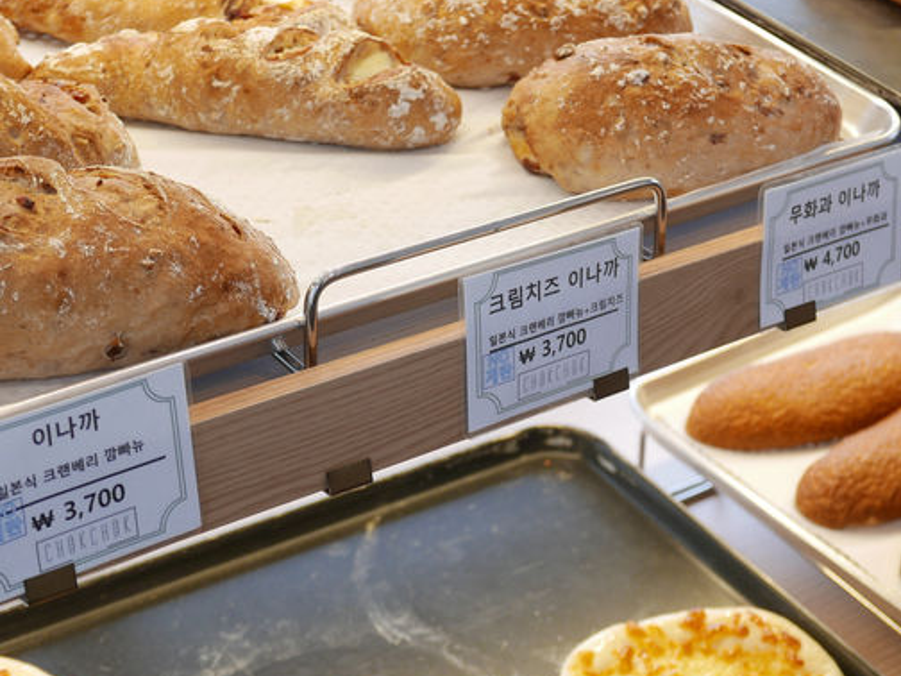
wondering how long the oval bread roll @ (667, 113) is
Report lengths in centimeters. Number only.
13.8
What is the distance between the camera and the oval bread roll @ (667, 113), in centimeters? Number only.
95.1
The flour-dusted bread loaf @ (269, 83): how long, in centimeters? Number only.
16.9
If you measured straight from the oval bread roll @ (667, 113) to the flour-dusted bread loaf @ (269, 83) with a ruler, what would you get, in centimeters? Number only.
16.4
